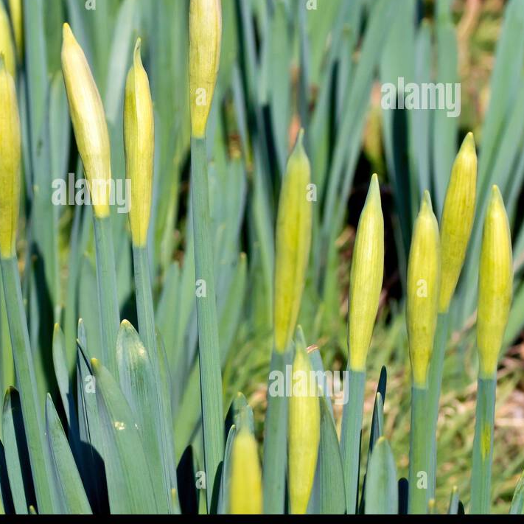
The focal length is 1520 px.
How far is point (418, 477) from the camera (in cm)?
41.8
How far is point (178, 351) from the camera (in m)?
0.52
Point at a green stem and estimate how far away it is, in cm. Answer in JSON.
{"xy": [208, 326], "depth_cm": 40.3}
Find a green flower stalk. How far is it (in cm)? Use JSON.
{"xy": [203, 203], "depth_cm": 38.8}
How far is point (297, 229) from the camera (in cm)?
37.6
